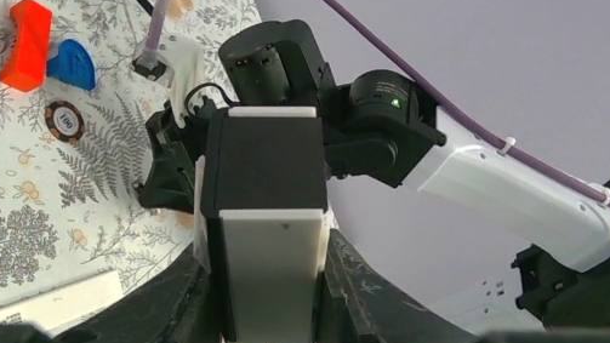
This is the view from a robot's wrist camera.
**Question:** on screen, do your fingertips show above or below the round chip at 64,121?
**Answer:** below

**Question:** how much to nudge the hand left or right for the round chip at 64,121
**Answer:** 19.7 centimetres to the left

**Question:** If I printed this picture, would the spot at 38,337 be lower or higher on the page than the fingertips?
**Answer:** lower

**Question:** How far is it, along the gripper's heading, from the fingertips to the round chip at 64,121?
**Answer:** 25.7 centimetres

